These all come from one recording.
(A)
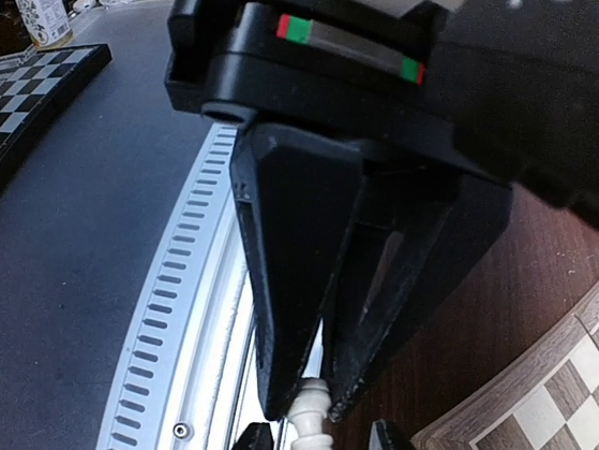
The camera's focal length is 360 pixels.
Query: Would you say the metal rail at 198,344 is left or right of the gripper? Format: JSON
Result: {"result": "left"}
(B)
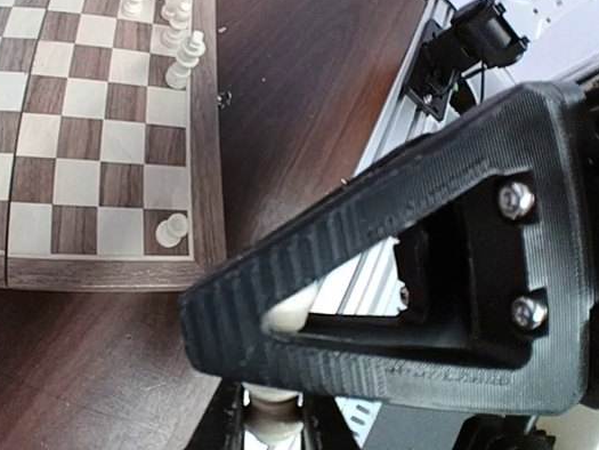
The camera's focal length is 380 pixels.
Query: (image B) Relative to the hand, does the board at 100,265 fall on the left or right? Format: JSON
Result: {"result": "left"}
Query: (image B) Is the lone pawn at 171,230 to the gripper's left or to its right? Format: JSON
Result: {"result": "left"}
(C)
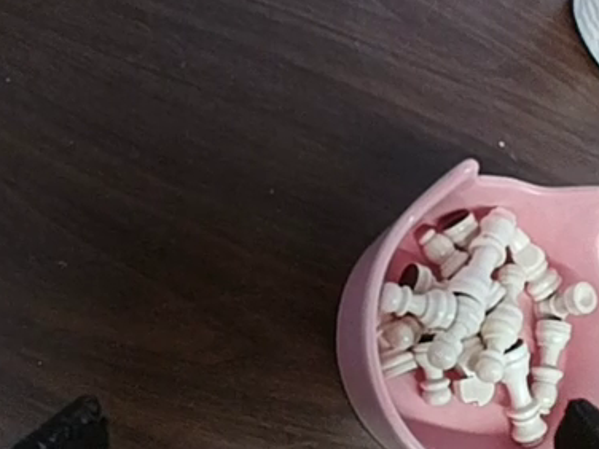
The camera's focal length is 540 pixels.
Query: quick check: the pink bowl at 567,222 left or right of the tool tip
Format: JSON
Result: {"result": "right"}
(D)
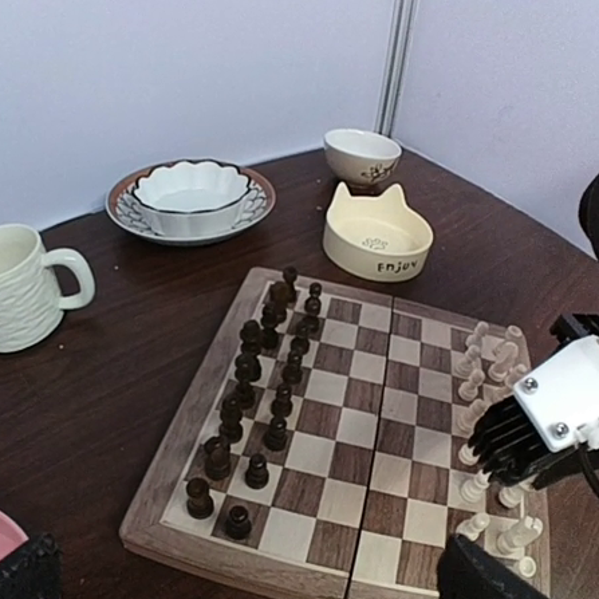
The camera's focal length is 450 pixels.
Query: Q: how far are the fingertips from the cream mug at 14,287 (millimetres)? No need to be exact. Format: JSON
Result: {"result_mm": 337}
